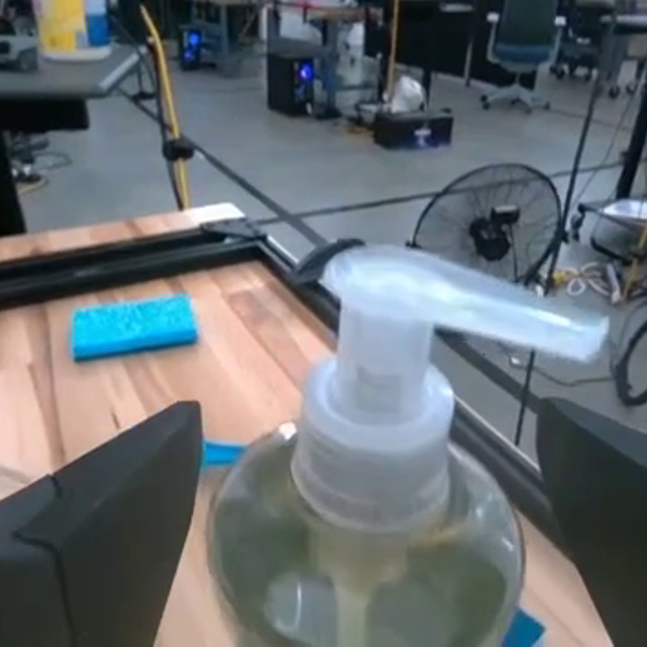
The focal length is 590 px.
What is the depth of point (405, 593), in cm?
9.4
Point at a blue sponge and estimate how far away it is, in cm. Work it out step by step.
Location: (117, 328)
Edges: (72, 336), (194, 317)
Span in pixels = √((194 − 72)² + (336 − 317)²) = 123 px
Actual span ≈ 10.4 cm
Distance = focal length × actual span / span in pixels = 590 × 10.4 / 123 = 49.9 cm
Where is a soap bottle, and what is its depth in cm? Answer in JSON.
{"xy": [365, 534], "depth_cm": 9.2}
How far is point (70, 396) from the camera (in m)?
0.45
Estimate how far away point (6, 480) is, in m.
0.38
